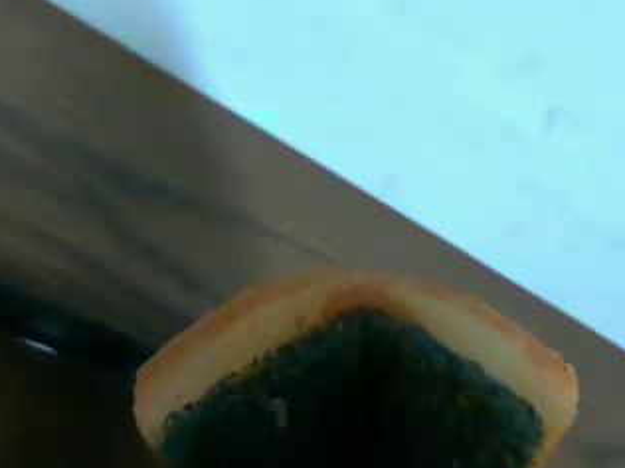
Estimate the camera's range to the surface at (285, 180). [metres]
0.423
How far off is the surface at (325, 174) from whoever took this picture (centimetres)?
44.1
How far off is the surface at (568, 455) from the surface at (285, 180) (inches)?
10.8
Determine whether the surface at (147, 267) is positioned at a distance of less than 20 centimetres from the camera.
no
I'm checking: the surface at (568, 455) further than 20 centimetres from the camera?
yes
